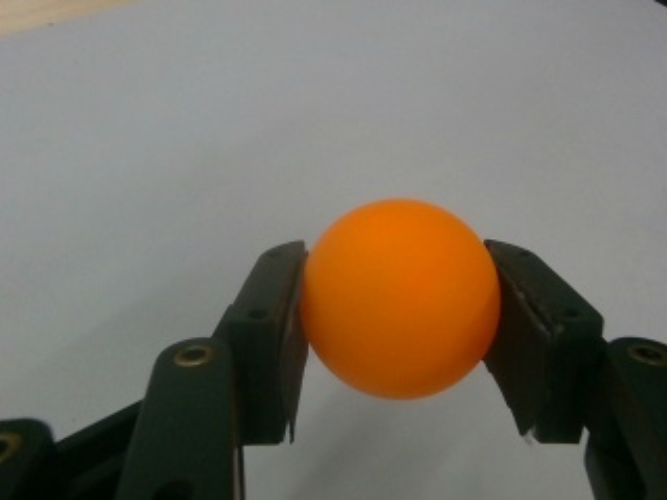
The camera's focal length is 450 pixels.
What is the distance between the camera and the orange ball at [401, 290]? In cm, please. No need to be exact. approximately 7cm
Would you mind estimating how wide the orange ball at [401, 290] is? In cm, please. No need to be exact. approximately 4cm
